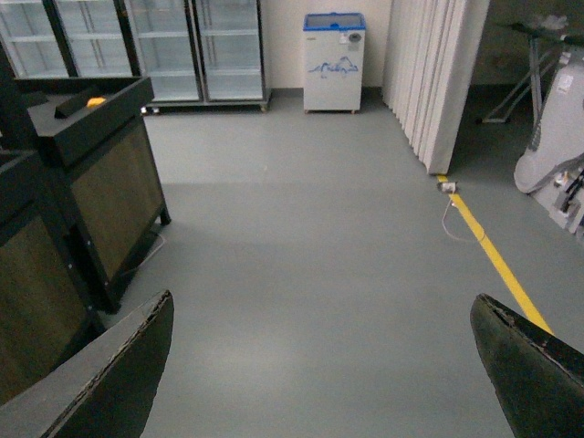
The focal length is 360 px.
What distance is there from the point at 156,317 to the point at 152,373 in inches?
0.54

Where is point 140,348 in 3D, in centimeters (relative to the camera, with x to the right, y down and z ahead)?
(-3.4, 2.8, 8.0)

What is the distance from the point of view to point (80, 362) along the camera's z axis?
0.07 metres

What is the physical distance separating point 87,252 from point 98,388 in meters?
1.24

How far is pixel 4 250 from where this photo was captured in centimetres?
86.2

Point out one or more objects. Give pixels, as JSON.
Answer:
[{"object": "white pleated partition", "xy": [438, 82]}, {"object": "small white chest freezer", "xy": [333, 59]}]

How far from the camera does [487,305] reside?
0.09 meters

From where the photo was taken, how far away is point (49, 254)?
39.41 inches

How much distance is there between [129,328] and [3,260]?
1.02 metres

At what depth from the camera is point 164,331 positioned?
0.09 m

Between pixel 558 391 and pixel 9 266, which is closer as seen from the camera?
pixel 558 391

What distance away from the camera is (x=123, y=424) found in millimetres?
77

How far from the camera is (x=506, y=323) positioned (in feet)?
0.28

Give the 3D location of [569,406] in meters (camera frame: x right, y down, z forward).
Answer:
(0.053, 0.035, 0.069)

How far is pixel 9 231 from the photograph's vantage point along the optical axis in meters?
0.88

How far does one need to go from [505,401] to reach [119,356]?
0.09 m
